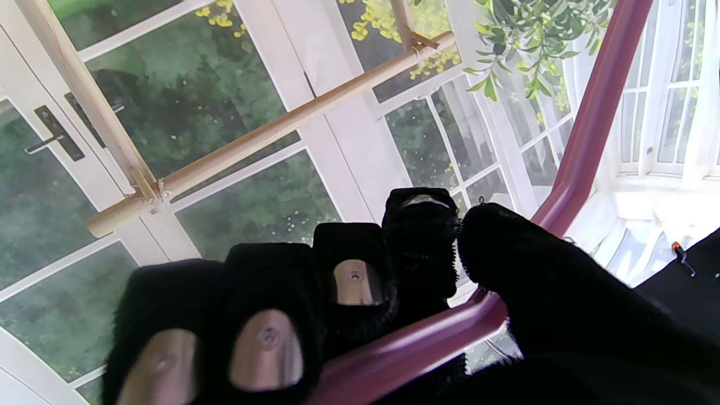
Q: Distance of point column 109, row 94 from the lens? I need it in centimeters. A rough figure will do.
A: 40
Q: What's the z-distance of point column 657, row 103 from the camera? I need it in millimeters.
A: 658
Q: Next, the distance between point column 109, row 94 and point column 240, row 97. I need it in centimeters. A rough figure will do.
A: 16
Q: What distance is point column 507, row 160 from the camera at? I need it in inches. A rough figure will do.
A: 24
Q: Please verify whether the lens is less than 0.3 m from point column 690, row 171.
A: No.
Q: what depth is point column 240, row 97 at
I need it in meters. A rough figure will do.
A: 0.44
